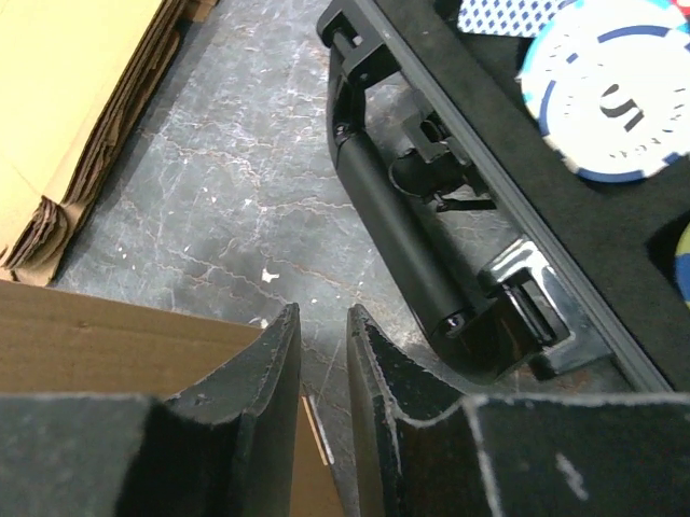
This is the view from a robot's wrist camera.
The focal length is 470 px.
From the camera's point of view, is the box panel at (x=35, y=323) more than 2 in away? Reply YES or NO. YES
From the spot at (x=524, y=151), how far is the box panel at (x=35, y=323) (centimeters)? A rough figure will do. 14 cm
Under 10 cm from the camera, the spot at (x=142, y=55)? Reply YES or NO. NO
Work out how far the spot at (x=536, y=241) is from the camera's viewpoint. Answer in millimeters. 121 mm
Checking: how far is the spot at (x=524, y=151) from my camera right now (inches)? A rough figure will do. 5 in
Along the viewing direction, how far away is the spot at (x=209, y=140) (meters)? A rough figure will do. 0.28 m
